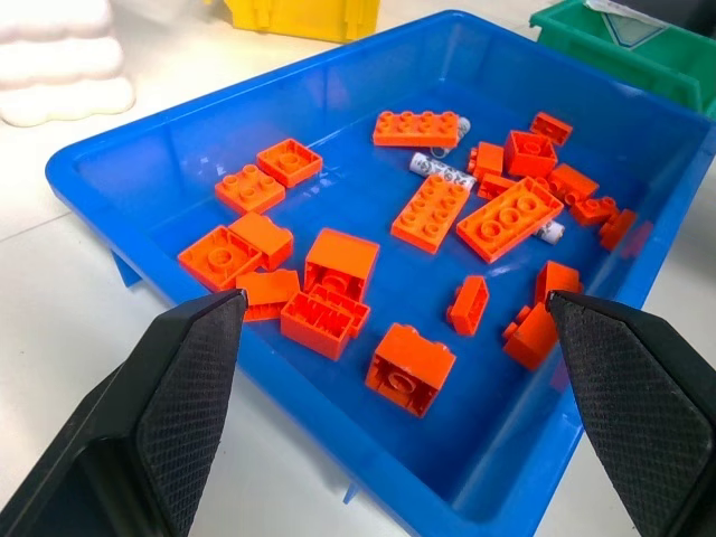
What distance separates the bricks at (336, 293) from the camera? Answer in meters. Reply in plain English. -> Relative to the camera, the bricks at (336, 293) sits at a depth of 0.217 meters.
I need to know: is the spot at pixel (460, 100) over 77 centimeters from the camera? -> no
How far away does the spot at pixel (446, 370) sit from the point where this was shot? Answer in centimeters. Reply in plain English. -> The spot at pixel (446, 370) is at a depth of 17.8 centimeters.
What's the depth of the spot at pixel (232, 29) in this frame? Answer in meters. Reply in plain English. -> The distance from the camera to the spot at pixel (232, 29) is 0.434 meters.
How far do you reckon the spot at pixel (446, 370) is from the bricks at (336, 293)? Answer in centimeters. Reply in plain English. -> Taking depth into account, the spot at pixel (446, 370) and the bricks at (336, 293) are 6.7 centimeters apart.
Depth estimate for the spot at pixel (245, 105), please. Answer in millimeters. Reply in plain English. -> The spot at pixel (245, 105) lies at roughly 250 millimeters from the camera.
